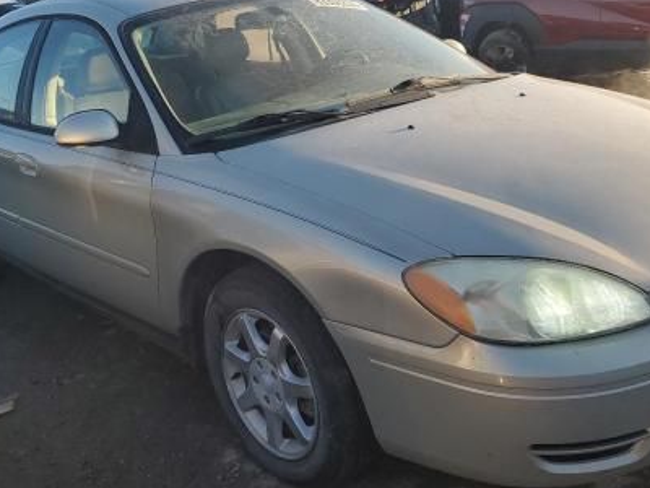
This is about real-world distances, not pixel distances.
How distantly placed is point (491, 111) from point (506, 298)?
1178mm

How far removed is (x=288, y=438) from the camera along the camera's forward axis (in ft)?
9.27

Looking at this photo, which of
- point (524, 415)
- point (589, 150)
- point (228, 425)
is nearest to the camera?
point (524, 415)

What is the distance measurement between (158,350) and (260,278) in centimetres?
143

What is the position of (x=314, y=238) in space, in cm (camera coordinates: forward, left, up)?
(244, 3, 2)

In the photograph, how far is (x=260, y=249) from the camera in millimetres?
2578

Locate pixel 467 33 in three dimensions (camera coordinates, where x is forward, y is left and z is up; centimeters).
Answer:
(941, -155, 230)

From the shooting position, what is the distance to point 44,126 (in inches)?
147

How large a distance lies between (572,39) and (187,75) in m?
6.28

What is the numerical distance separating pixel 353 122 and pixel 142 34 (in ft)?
3.09

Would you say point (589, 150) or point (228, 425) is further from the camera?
point (228, 425)

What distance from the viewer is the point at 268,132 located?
2.99 m

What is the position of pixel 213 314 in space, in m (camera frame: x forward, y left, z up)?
(2.90, 0.37, -0.23)

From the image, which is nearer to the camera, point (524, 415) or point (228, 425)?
point (524, 415)

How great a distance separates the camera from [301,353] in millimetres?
2564

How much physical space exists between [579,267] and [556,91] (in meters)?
1.49

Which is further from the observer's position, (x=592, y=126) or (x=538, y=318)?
(x=592, y=126)

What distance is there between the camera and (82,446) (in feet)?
10.5

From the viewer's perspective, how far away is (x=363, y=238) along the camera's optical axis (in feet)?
7.72

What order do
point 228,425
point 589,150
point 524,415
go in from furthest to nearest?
point 228,425
point 589,150
point 524,415

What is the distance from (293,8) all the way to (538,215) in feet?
6.01

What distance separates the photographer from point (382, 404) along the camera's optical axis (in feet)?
7.87

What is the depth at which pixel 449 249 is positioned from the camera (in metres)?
2.25
